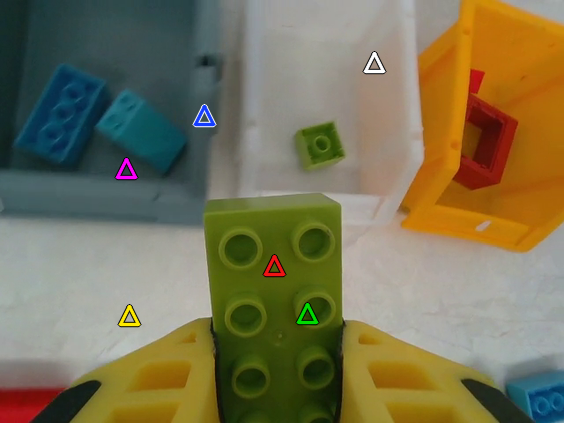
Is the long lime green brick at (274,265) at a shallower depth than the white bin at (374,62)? yes
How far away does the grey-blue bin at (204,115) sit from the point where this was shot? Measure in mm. 173 millimeters
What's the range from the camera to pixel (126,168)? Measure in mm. 261 millimeters
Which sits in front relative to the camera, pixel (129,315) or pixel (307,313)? pixel (307,313)
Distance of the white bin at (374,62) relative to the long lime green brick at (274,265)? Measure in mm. 254 millimeters
